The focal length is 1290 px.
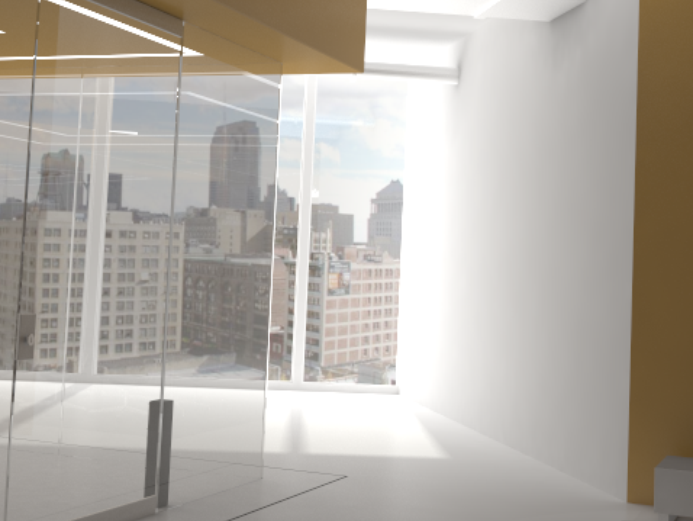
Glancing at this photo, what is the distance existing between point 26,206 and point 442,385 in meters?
9.30

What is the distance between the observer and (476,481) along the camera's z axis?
421 inches

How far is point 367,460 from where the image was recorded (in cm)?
1150

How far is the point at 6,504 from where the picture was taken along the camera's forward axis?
22.9 ft

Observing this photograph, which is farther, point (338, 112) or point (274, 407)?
point (338, 112)

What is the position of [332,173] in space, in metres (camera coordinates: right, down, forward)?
(-0.19, -1.21, 17.86)

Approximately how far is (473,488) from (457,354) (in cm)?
478

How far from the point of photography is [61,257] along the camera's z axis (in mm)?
7339

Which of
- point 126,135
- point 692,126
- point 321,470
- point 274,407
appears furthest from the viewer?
point 274,407

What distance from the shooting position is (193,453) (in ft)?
29.6

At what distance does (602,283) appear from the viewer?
35.1ft

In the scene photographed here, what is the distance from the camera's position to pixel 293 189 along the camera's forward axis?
58.3ft

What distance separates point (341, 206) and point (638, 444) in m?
8.45

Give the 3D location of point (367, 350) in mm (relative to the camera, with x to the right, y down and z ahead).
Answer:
(283, 1229, 17940)

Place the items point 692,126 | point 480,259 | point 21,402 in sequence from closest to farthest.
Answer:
point 21,402
point 692,126
point 480,259

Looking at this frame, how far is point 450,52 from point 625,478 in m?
7.23

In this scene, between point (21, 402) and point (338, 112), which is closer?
point (21, 402)

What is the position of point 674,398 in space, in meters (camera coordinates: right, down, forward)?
(2.47, 1.03, 9.96)

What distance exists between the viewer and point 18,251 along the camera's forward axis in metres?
6.93

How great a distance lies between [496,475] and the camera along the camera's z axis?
1108cm

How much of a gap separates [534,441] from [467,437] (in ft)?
4.66

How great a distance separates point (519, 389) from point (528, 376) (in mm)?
292

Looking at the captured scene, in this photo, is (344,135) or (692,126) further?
(344,135)
